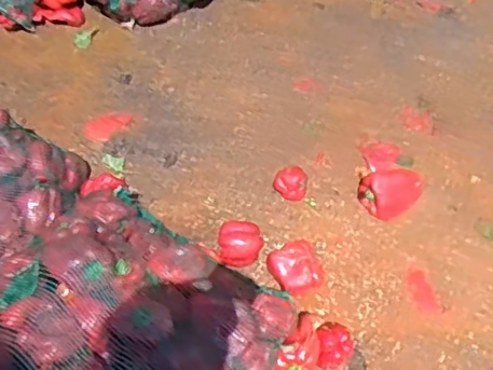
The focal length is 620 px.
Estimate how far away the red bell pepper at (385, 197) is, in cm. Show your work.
Opposite edges: (356, 193), (422, 193)
True span ≈ 14.9 cm
Span in pixels = 422 - 356 = 66 px
Depth = focal length × true span / span in pixels = 620 × 14.9 / 66 = 140.0 cm
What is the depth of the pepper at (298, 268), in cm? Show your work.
Opposite edges: (283, 245), (308, 291)
True span ≈ 10.9 cm
Span in pixels = √((308 - 283)² + (291 - 245)²) = 52 px
Depth = focal length × true span / span in pixels = 620 × 10.9 / 52 = 130.0 cm
